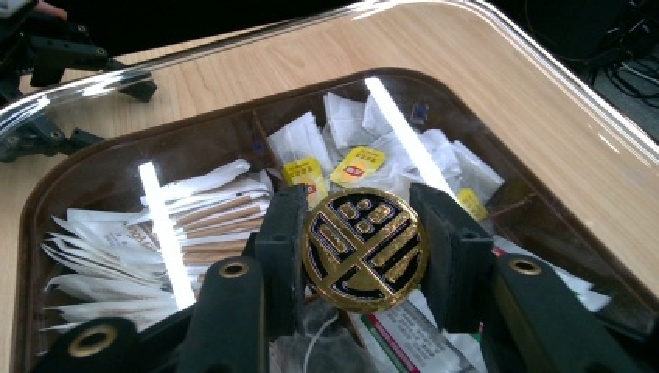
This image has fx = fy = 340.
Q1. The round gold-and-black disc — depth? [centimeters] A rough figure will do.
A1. The camera is separated from the round gold-and-black disc by 8 cm.

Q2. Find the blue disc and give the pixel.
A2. I can't spot any blue disc.

